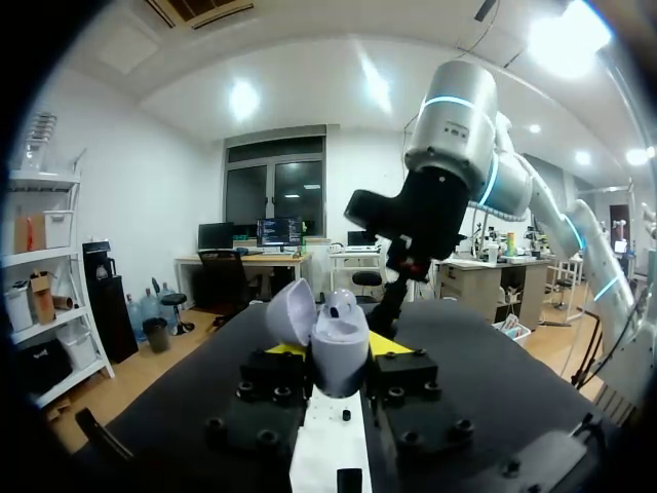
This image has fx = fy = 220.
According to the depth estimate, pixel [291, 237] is 2.46 meters from the camera.
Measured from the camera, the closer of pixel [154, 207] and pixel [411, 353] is pixel [411, 353].
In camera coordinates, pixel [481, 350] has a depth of 0.32 meters.
